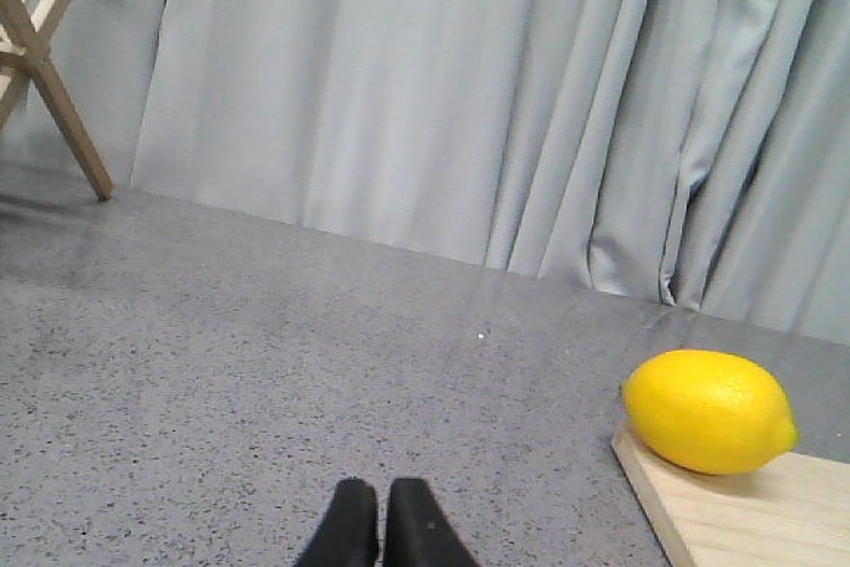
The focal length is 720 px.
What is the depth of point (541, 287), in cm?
74.4
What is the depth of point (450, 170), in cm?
74.0
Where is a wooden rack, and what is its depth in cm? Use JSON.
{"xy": [2, 40], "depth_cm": 50.6}
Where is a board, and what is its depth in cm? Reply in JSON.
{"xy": [757, 544], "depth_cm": 35.9}
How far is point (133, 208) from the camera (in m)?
0.708
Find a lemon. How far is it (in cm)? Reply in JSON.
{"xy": [709, 411], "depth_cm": 38.0}
